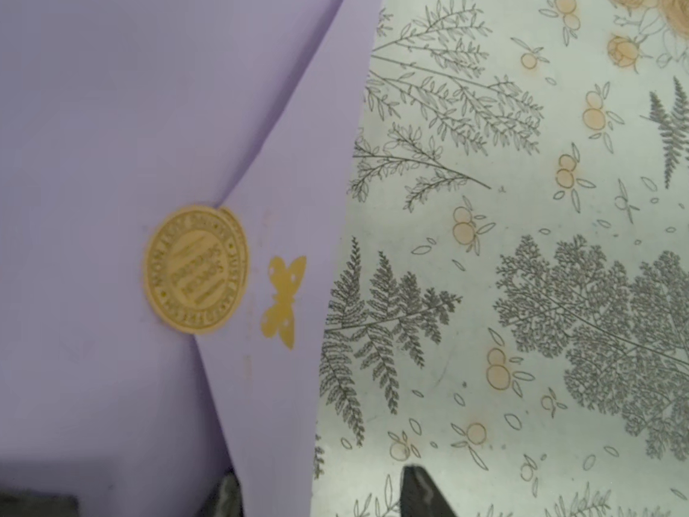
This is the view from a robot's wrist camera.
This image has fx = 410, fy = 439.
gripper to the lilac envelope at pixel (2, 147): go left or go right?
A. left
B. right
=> A. left
